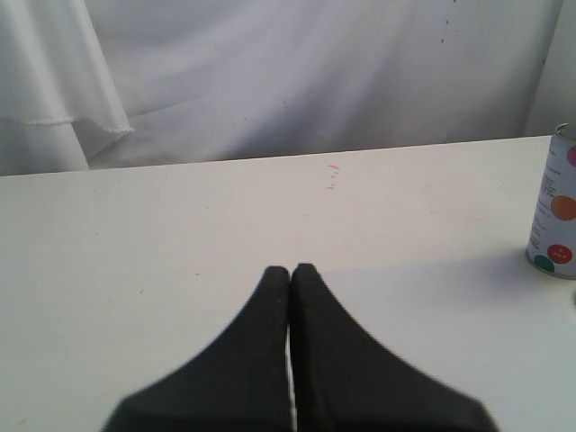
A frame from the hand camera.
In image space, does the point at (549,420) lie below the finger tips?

Yes.

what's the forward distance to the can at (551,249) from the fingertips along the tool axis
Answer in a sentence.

The fingertips would draw even with the can at (551,249) after a forward move of 26.9 cm.

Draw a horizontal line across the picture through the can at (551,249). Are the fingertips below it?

Yes.

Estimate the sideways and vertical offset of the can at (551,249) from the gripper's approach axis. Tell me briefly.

Go 24.3 cm right and 12.0 cm down.

